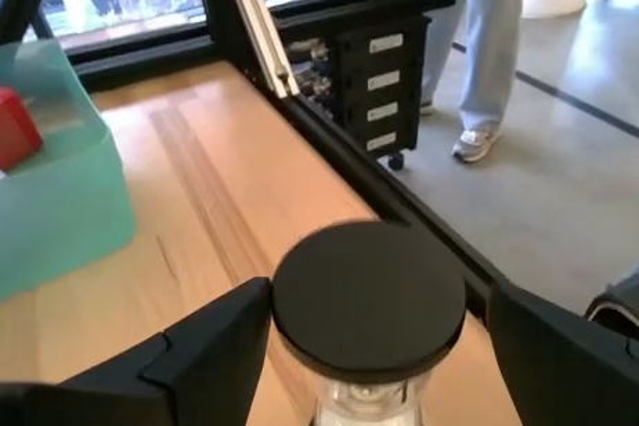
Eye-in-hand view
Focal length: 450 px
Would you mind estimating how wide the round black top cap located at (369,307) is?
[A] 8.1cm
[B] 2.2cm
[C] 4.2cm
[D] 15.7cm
C

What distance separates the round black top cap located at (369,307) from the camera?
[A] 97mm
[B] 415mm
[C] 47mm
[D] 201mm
A

